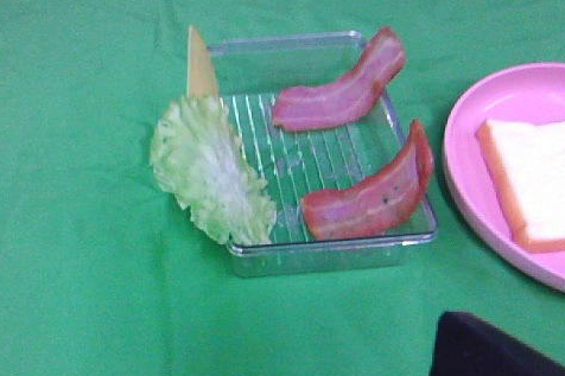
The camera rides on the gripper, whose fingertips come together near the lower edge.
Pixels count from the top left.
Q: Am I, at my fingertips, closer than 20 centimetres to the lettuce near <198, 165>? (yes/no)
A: no
